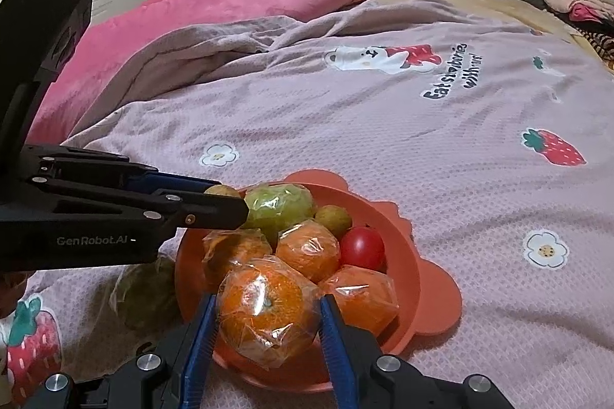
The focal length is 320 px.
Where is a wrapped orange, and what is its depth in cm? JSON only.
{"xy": [264, 310], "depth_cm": 10.2}
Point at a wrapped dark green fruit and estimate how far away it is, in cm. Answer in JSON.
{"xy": [146, 292], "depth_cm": 16.8}
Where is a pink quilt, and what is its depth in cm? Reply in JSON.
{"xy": [219, 5], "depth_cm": 46.6}
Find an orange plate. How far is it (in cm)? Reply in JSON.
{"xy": [420, 276], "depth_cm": 14.8}
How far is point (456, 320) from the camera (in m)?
0.127
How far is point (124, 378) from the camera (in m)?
0.068
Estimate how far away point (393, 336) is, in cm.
13.3
